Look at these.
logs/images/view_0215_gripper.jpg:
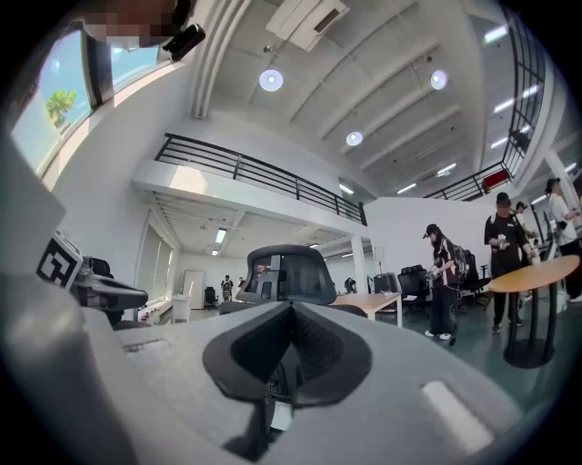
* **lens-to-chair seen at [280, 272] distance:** 0.36 m
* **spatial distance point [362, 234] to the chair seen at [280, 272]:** 4.12 m
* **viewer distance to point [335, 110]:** 3.39 m
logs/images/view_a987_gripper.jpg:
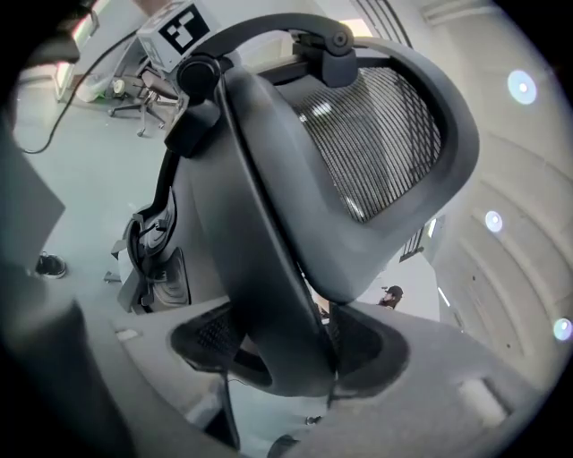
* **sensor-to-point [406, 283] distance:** 2.80 m
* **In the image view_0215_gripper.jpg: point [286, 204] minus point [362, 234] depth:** -1.34 m
